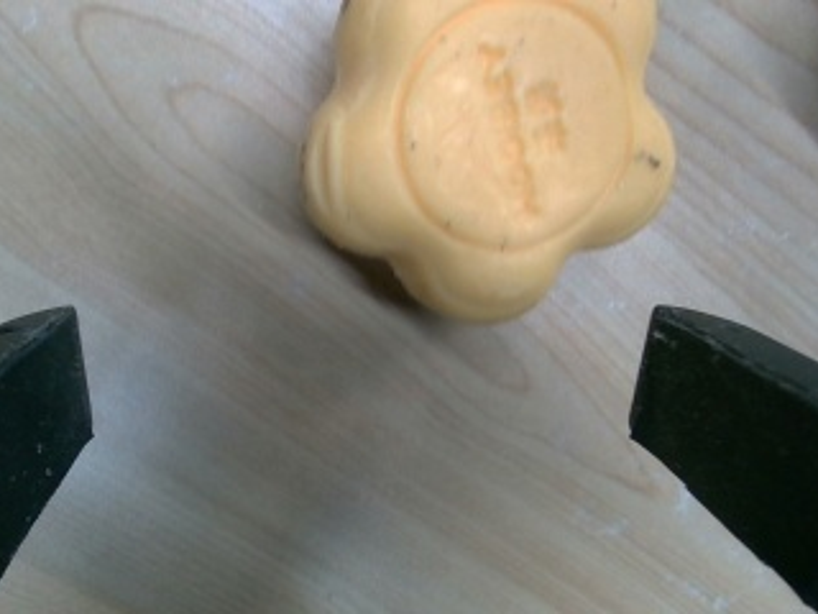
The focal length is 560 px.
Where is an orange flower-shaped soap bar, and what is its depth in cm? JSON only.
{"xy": [489, 165], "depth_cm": 8.5}
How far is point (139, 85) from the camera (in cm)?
10.9
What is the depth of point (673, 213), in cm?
12.8
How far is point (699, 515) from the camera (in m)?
0.150
